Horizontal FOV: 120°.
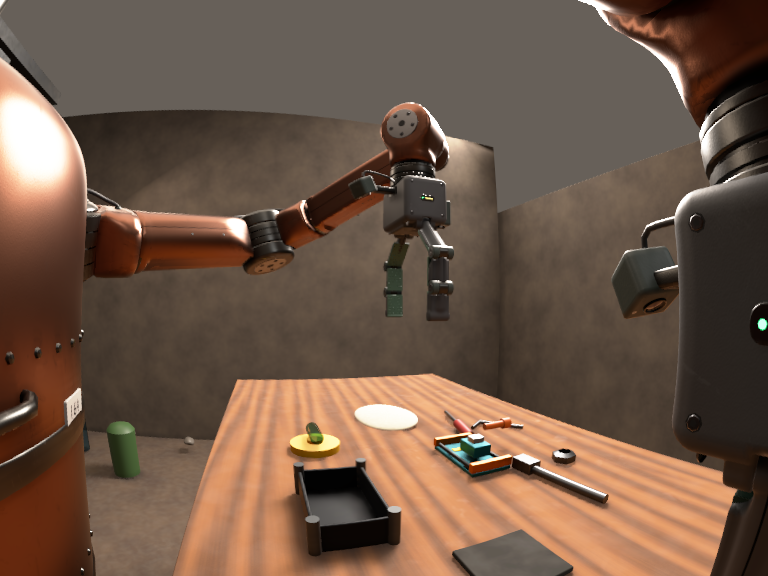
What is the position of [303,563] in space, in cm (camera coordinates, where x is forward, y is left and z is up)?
(32.0, 8.9, -30.4)

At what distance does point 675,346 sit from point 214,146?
3.526 m

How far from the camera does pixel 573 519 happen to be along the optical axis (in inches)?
14.92

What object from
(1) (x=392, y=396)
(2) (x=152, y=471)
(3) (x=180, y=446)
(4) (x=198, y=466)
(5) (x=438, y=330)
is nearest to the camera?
(1) (x=392, y=396)

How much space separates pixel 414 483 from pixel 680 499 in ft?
1.406

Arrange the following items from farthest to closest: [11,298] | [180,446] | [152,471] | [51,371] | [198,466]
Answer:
[180,446], [198,466], [152,471], [51,371], [11,298]

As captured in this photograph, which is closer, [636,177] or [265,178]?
[636,177]

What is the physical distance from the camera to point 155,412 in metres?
2.386

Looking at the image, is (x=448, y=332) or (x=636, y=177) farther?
(x=448, y=332)

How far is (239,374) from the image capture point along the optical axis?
2622mm

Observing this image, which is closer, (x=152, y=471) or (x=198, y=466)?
(x=152, y=471)

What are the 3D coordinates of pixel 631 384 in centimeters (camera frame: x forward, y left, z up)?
(190.2, -156.2, -60.9)

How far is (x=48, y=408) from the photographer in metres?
0.160

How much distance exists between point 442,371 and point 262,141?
97.93 inches

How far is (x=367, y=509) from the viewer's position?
44.6cm

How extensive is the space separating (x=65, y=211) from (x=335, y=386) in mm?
1157

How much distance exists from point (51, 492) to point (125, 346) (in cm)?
284.5

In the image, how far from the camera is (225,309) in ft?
8.576

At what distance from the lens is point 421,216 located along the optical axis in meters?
0.448

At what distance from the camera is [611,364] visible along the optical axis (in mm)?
2080

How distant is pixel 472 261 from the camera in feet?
10.772

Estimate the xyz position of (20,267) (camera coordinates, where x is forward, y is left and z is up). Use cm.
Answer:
(13.5, 20.5, 1.2)

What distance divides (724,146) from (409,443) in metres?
0.755
